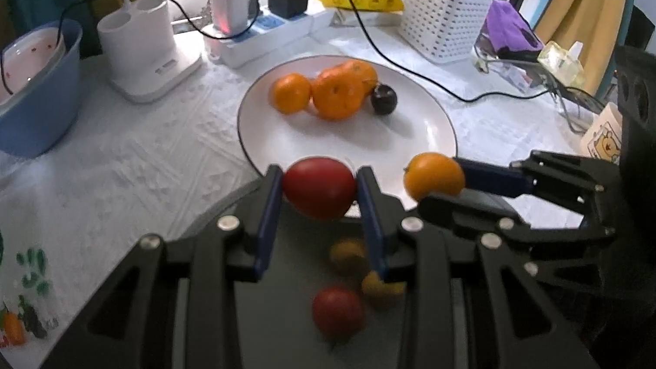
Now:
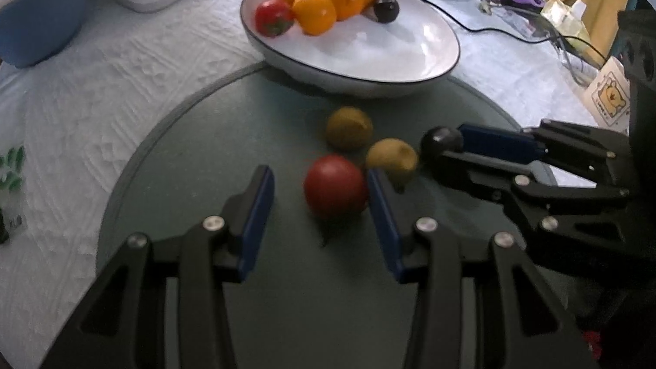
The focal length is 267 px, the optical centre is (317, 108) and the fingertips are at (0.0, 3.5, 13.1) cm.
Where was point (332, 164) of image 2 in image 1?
[335, 292]
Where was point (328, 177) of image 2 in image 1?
[332, 302]
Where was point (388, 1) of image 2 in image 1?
[386, 95]
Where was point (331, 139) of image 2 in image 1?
[333, 264]
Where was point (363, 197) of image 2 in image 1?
[361, 320]
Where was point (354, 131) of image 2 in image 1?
[353, 260]
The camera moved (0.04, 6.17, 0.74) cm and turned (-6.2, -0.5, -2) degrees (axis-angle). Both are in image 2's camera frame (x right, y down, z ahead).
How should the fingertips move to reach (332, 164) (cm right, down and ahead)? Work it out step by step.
In image 1: (335, 292)
Lens distortion: too large to triangulate
Depth ≈ 11.6 cm
Right of the camera = (x - centre x) * depth / focal length = (332 - 317) * 11.6 / 267 = 0.7 cm
Down from the camera = (y - centre y) * depth / focal length = (164 - 108) * 11.6 / 267 = 2.4 cm
Offset = (right, down, depth) - fingertips = (0.7, 2.4, 11.6) - (0.0, 3.5, 13.1) = (0.7, -1.1, -1.5) cm
Between the fingers? maybe
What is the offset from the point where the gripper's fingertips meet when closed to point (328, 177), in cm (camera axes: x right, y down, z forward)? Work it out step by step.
In image 1: (332, 302)
Lens distortion: too large to triangulate
Depth ≈ 11.1 cm
Right of the camera = (x - centre x) * depth / focal length = (328 - 317) * 11.1 / 267 = 0.5 cm
Down from the camera = (y - centre y) * depth / focal length = (177 - 108) * 11.1 / 267 = 2.9 cm
Offset = (right, down, depth) - fingertips = (0.5, 2.9, 11.1) - (0.0, 3.5, 13.1) = (0.5, -0.6, -2.0) cm
Between the fingers? maybe
